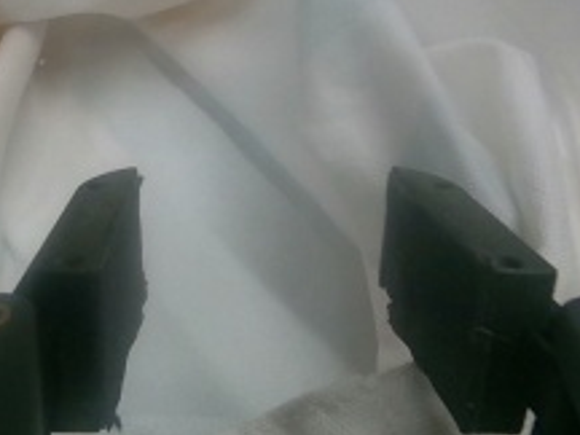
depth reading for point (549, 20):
7.0 in.
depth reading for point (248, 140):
9.1 in.
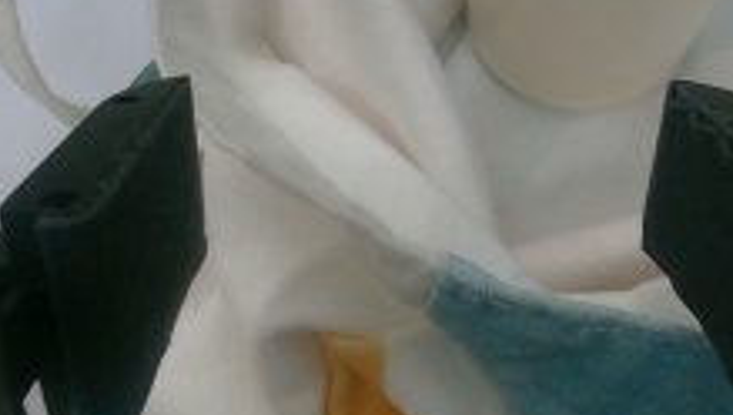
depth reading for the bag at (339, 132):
5.7 in.
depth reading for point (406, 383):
4.8 in.
